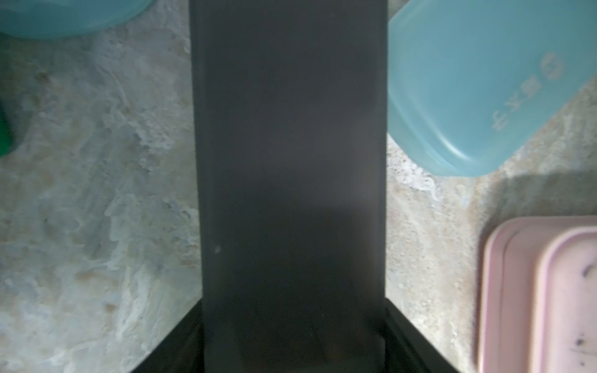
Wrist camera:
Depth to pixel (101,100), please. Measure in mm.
About 98 millimetres
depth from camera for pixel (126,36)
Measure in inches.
About 3.8 inches
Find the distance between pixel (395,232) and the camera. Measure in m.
About 0.108 metres
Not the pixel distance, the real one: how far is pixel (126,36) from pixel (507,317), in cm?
About 22.7 centimetres
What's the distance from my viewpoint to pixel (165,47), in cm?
About 9.8 centimetres
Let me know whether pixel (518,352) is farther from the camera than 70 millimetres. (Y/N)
Y
